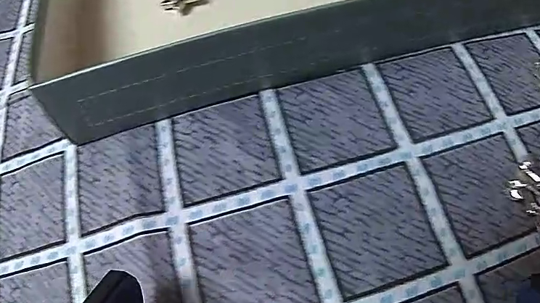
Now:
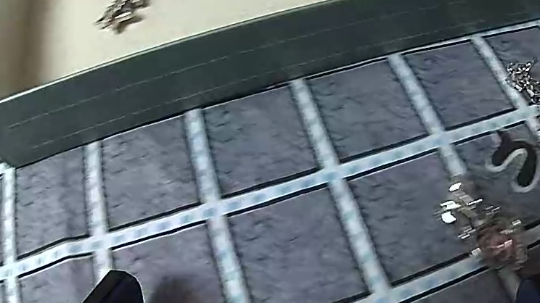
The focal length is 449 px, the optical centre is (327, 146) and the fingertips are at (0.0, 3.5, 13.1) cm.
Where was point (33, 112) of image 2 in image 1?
[102, 88]
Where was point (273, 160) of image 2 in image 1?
[350, 139]
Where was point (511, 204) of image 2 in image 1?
out of view
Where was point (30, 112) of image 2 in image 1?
[99, 88]
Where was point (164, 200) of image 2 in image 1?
[242, 176]
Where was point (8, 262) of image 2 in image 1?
[71, 240]
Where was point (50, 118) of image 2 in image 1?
[119, 94]
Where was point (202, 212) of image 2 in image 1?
[283, 188]
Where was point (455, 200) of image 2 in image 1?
[521, 179]
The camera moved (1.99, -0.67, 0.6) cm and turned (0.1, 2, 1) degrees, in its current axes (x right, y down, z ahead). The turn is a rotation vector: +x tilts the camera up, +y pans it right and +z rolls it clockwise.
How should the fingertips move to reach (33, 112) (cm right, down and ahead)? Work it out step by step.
In image 1: (102, 88)
Lens distortion: too large to triangulate
Estimated depth ≈ 12.0 cm
Right of the camera ≈ -9.4 cm
Down from the camera ≈ -1.1 cm
Offset = (right, down, depth) − fingertips = (-9.4, -1.1, 12.0) − (0.0, 3.5, 13.1) = (-9.4, -4.6, -1.1) cm
Would the fingertips close on that exact spot? no
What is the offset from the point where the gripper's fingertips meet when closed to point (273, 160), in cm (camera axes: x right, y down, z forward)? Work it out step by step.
In image 1: (350, 139)
Lens distortion: small
Corrected for the turn = (350, 139) rotated by (-0.1, -2, -1) degrees = (334, 140)
Parallax in x = 334 − 273 = 61 px
Pixels from centre = 334 − 327 = 7 px
Depth = (focal length × move right − pixels from centre × move ahead) ÷ parallax = (449 × 1.99 − 7 × 0.6) ÷ 61 = (893.51 − 4.2) ÷ 61 = 889.31 ÷ 61 = 14.6 cm
Right of the camera = (x − centre x) × depth ÷ focal length = (273 − 327) × 14.6 ÷ 449 = -1.8 cm
Down from the camera = (y − centre y) × depth ÷ focal length = (160 − 146) × 14.6 ÷ 449 = 0.5 cm
Offset = (right, down, depth) − fingertips = (-1.8, 0.5, 14.6) − (0.0, 3.5, 13.1) = (-1.8, -3.0, 1.5) cm
Would the fingertips close on that exact spot? no
